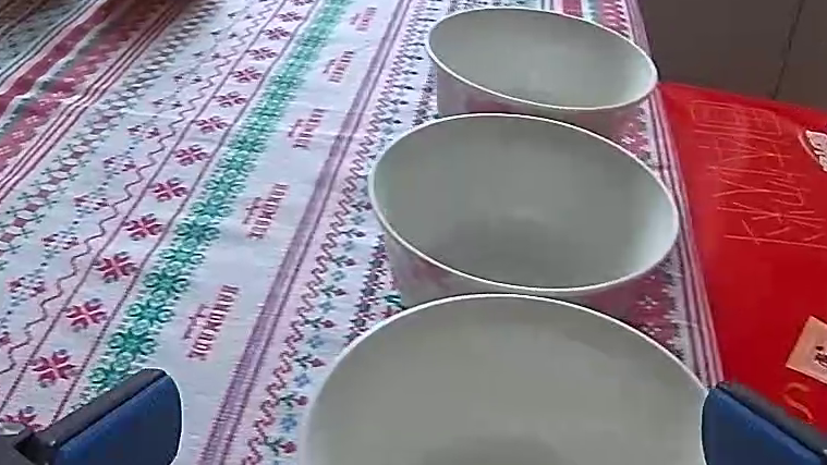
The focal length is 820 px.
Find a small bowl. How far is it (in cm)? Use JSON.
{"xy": [540, 207], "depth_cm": 32.1}
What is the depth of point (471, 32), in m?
0.41
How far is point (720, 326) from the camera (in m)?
0.33
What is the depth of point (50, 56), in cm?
44.5
